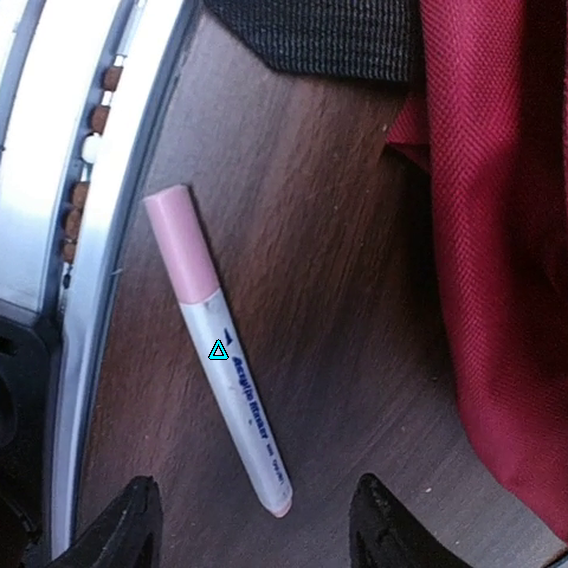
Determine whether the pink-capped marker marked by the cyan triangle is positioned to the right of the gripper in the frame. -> No.
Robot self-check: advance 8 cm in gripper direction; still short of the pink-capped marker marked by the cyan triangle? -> No.
